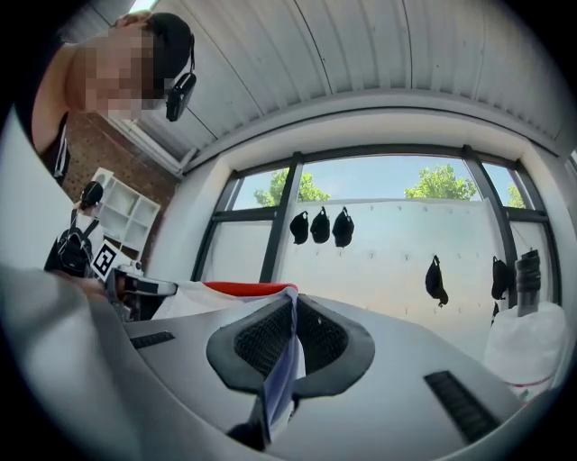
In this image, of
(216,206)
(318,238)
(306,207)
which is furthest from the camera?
(216,206)

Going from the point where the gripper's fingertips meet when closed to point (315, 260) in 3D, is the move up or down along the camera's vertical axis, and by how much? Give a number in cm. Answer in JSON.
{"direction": "down", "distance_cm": 14.2}

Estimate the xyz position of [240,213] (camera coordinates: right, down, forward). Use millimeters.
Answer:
(-531, -158, 1213)

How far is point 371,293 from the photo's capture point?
659 millimetres

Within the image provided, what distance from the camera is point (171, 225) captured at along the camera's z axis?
127.2 cm

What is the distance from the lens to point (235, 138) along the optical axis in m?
1.224

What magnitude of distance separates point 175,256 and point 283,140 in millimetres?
1471

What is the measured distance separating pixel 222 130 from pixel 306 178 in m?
1.263

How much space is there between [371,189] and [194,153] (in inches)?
93.66

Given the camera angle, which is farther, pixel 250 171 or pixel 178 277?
pixel 250 171

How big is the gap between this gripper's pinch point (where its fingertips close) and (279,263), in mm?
826

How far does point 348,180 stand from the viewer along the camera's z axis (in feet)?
3.283

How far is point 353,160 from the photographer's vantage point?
1059 millimetres

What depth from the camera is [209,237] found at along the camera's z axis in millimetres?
1289

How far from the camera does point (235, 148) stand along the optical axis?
4.216 ft

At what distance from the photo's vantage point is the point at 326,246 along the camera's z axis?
0.870 meters

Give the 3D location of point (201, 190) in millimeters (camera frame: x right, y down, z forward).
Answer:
(-1004, -424, 1227)

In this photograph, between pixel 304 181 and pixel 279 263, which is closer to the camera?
pixel 279 263

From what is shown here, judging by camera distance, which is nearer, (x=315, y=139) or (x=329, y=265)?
(x=329, y=265)

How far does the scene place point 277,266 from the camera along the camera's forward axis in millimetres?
880

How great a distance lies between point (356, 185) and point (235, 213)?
109.3 cm

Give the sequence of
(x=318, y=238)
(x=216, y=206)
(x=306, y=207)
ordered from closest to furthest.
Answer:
(x=318, y=238) < (x=306, y=207) < (x=216, y=206)

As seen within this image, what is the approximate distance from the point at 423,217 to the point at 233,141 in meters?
1.848

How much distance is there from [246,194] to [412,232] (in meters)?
1.518

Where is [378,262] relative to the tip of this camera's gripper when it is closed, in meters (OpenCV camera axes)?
(0.474, 0.131, 0.600)

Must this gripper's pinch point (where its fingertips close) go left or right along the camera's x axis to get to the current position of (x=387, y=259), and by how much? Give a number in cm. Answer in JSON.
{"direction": "right", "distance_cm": 52.4}

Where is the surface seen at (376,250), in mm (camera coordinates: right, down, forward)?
(469, 119, 735)
